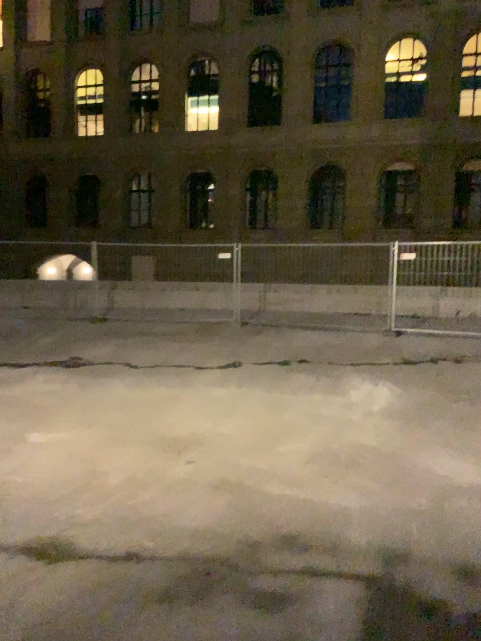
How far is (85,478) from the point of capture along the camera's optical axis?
393 cm

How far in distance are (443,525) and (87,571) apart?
2034 mm

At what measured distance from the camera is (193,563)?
2.83 metres

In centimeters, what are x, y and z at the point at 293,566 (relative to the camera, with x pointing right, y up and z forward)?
(28, -131, 279)

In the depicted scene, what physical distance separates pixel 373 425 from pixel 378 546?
2.04 meters

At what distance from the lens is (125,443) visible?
4.65m

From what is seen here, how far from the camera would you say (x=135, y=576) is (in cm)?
272

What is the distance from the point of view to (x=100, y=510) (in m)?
3.44

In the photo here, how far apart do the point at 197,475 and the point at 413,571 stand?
1.75m

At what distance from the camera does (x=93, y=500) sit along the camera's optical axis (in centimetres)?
358

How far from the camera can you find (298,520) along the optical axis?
3287mm

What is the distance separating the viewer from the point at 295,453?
445 cm

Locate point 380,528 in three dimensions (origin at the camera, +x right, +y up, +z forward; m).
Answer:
(0.84, -1.27, 3.18)

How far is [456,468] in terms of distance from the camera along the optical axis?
4.02m

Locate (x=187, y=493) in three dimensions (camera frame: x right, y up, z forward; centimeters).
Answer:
(-36, -124, 370)
